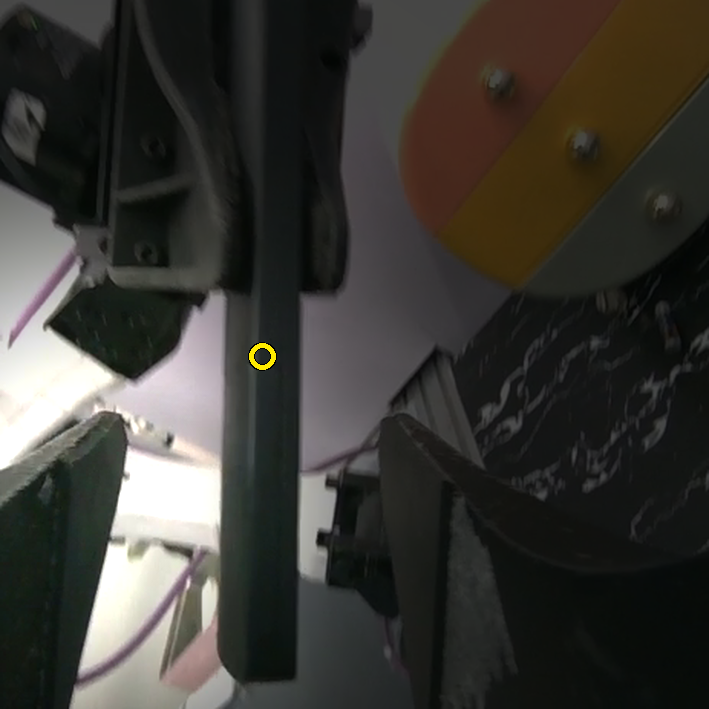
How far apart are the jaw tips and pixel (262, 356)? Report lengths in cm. 3.5 centimeters
